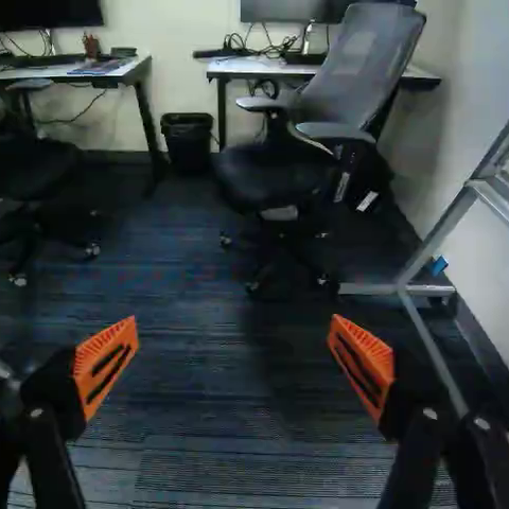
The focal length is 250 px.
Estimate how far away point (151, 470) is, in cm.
80.7
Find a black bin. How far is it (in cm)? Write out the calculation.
Pixel: (189, 140)
Opposite edges: (165, 143), (210, 143)
Span in pixels = 210 - 165 = 45 px
Physical span ≈ 33.2 cm
Distance = focal length * physical span / span in pixels = 250 * 33.2 / 45 = 184.4 cm
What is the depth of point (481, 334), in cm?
103.7
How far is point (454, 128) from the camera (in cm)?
121.6
